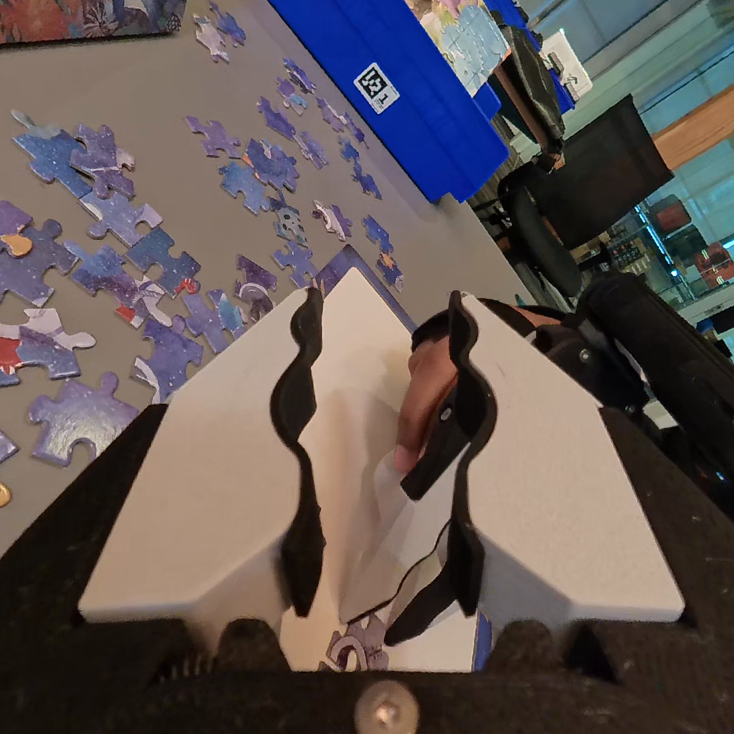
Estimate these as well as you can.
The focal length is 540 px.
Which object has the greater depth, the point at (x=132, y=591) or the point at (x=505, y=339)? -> the point at (x=505, y=339)
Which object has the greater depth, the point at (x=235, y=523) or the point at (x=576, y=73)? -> the point at (x=576, y=73)
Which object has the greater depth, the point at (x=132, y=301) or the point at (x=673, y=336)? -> the point at (x=132, y=301)
